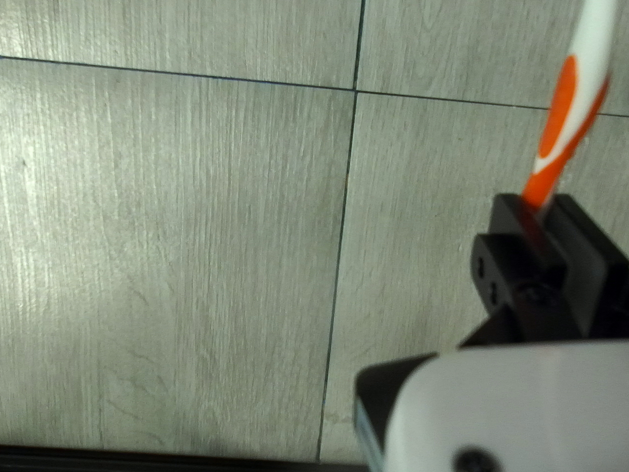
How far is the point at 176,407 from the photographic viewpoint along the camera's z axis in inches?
16.35

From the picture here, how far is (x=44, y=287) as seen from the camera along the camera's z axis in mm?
377

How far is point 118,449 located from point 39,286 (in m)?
0.154

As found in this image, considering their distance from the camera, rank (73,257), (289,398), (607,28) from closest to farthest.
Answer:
(607,28)
(73,257)
(289,398)

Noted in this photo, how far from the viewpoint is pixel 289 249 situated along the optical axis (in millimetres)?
362

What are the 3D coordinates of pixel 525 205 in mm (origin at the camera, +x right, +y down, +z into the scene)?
(60, -9, 144)

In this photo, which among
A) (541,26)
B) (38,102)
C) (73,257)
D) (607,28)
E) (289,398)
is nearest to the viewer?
(607,28)

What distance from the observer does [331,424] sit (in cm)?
41.9

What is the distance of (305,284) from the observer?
0.372m

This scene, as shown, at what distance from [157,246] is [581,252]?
29.4cm

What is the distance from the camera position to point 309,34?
12.16 inches

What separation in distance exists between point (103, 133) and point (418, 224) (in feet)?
0.713

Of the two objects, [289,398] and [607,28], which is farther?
[289,398]

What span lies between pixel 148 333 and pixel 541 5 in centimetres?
34.8

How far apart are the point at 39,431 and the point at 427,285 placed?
333 mm

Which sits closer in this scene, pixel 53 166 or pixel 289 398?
pixel 53 166

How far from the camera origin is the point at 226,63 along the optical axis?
0.316 metres

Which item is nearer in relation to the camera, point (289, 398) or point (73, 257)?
point (73, 257)

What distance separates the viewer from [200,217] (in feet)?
1.163

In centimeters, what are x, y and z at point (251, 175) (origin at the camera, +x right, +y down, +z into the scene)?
(-4.2, -4.0, 34.2)

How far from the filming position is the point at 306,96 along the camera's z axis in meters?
0.322

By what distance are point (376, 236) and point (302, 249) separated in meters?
0.053

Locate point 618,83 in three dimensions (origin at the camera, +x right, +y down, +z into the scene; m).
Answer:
(0.192, -0.097, 0.314)
